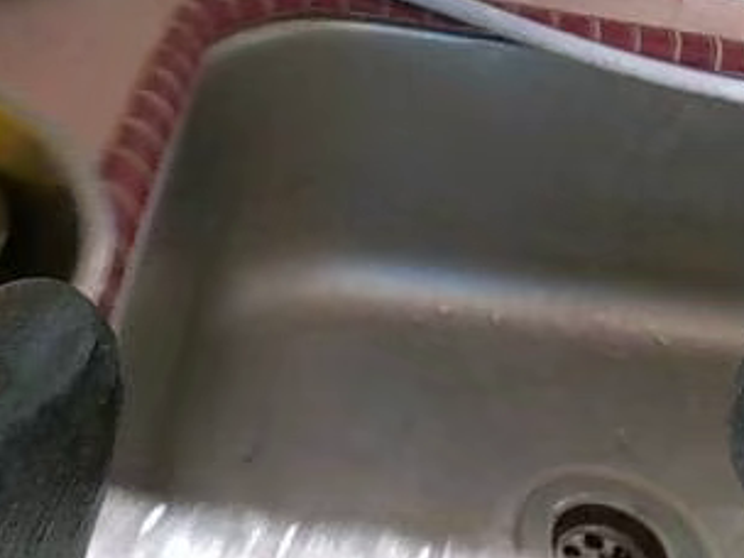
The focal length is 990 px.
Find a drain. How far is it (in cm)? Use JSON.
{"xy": [605, 537], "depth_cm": 43.8}
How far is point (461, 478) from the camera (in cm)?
44.3
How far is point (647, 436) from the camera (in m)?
0.48
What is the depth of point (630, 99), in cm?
44.4
